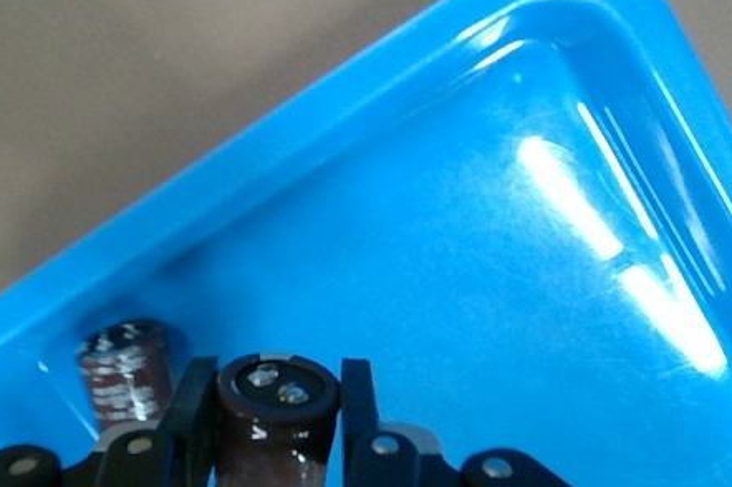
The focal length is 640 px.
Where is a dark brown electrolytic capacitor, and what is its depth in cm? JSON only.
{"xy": [277, 400], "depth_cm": 13.8}
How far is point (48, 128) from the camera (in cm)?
22.0
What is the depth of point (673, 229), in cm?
20.8
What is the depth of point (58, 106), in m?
0.218
